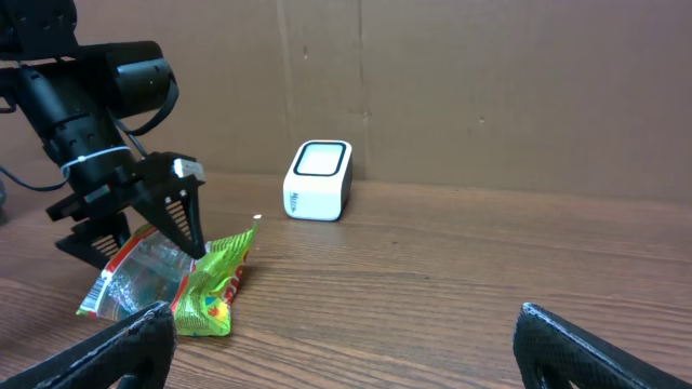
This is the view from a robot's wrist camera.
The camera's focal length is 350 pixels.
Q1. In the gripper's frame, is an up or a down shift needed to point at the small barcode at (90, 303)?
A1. Down.

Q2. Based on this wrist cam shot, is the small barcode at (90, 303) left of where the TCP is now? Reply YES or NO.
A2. YES

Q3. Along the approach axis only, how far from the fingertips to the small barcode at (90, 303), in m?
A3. About 0.182 meters.

